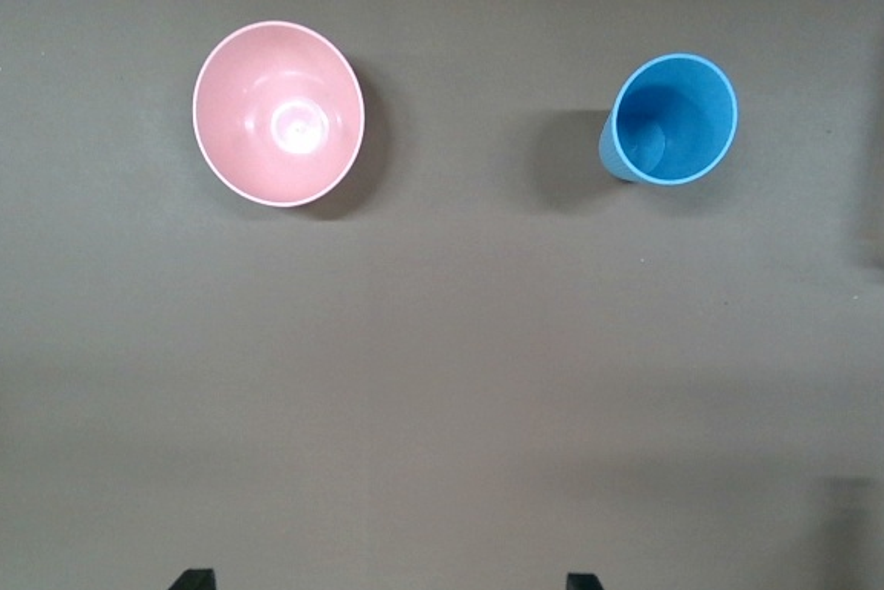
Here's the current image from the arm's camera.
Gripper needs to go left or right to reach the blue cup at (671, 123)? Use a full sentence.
Relative to my fingers, the blue cup at (671, 123) is on my right.
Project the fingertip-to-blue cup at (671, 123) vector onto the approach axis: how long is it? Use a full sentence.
The fingertips would come level with the blue cup at (671, 123) after a forward move of 334 mm.
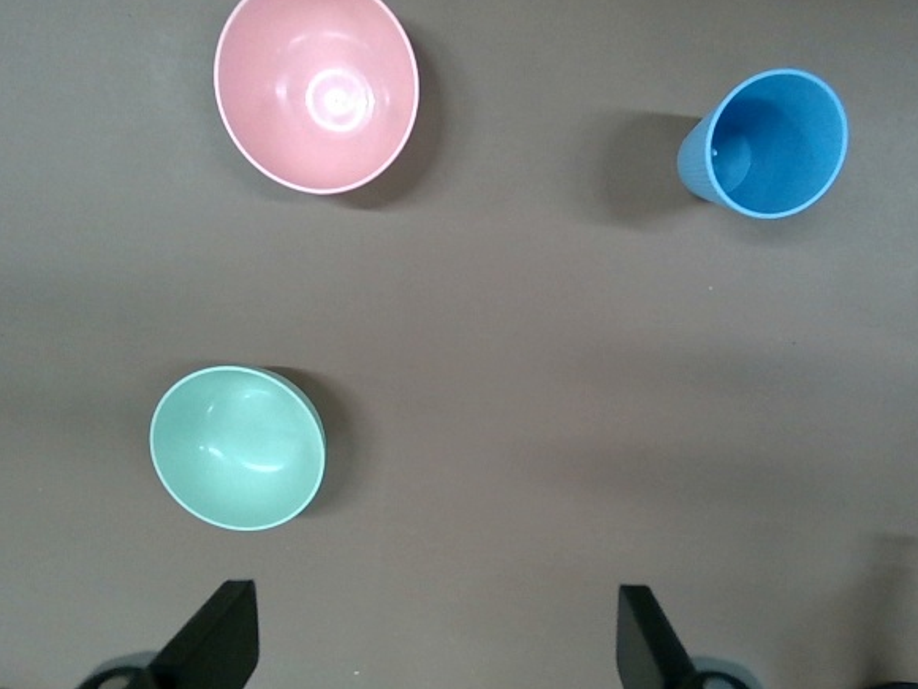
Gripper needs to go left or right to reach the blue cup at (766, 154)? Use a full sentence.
Relative to my fingers, the blue cup at (766, 154) is on my right.
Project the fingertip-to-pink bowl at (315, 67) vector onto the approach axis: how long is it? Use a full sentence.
The fingertips would come level with the pink bowl at (315, 67) after a forward move of 308 mm.
